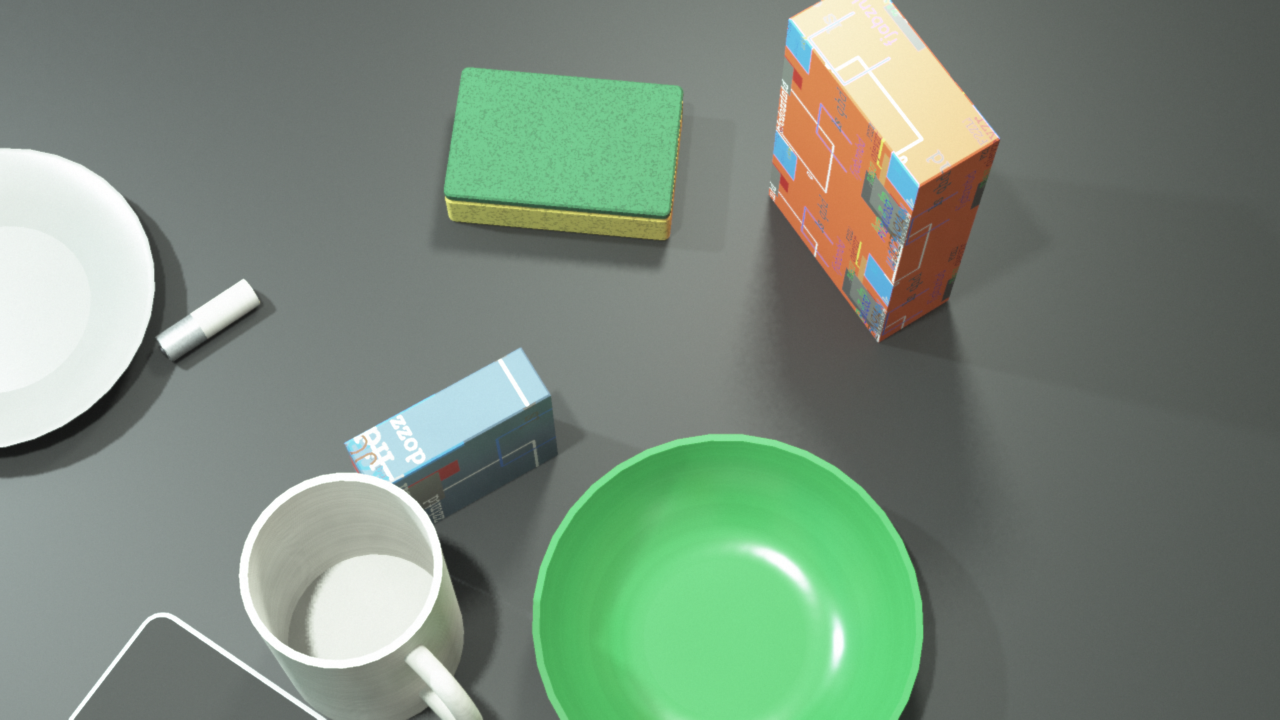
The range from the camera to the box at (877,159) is 889 millimeters.
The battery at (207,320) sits 1009 millimeters from the camera.
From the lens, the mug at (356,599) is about 967 millimeters away.
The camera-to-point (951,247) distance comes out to 958 millimeters.
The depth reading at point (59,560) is 979 millimeters.
